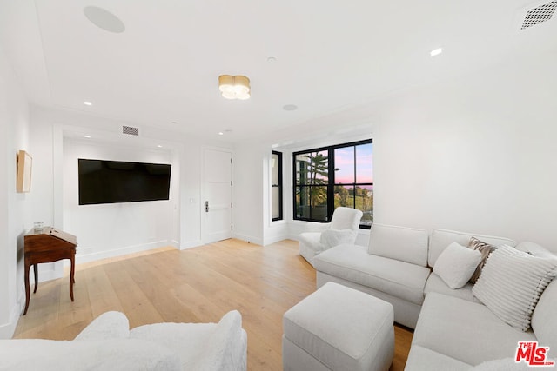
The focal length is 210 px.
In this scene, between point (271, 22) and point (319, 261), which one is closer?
point (271, 22)

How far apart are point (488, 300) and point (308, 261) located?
2.52m

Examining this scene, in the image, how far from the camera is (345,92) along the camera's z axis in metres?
2.80

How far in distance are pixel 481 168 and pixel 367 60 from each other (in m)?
1.71

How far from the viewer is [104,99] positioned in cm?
291

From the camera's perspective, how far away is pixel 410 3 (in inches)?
56.8

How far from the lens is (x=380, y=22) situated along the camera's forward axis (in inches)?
63.2

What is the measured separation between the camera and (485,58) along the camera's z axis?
2.11 m

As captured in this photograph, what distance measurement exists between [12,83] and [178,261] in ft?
9.98

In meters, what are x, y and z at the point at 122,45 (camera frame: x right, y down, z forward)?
(-1.35, -1.21, 1.84)

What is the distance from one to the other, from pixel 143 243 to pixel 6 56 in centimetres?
354

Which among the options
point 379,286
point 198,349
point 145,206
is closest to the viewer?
point 198,349

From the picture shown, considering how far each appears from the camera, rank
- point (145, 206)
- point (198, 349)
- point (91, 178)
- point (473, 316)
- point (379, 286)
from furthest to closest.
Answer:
point (145, 206) > point (91, 178) > point (379, 286) > point (473, 316) > point (198, 349)

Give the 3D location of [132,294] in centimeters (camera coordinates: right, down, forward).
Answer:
(-181, 136, 266)

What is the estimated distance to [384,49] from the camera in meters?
1.93

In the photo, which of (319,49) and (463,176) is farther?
(463,176)

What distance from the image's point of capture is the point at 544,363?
742mm

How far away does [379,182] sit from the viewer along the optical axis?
10.1ft

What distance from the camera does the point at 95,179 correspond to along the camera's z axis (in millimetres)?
3643

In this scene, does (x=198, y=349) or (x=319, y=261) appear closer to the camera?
(x=198, y=349)

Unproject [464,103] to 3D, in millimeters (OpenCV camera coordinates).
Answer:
(2096, -923, 2408)

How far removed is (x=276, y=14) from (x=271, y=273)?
3.13 m

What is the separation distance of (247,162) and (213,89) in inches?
102
